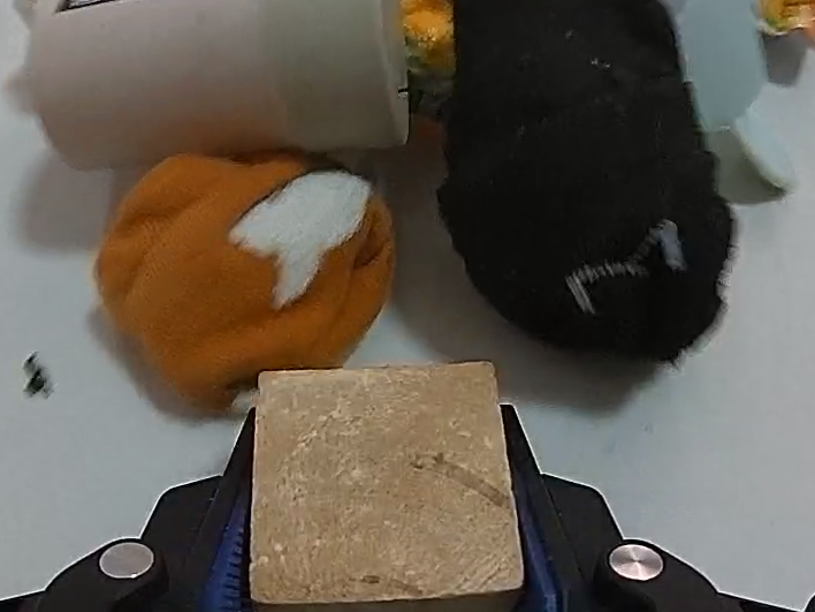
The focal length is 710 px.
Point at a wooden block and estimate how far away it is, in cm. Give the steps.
Location: (382, 501)
Endpoints: (251, 516), (513, 503)
Size in the image = √((513 − 251)² + (516 − 503)²) = 262 px
Physical size ≈ 3.3 cm
Depth = focal length × physical size / size in the image = 710 × 3.3 / 262 = 8.9 cm
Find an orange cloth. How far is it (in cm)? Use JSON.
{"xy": [179, 288], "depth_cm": 12.3}
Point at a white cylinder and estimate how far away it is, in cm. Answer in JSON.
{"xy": [274, 44], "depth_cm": 12.3}
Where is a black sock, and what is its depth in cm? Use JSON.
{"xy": [581, 205], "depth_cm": 11.5}
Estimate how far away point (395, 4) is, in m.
0.14
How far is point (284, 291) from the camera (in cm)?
12.3
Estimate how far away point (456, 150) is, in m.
0.13
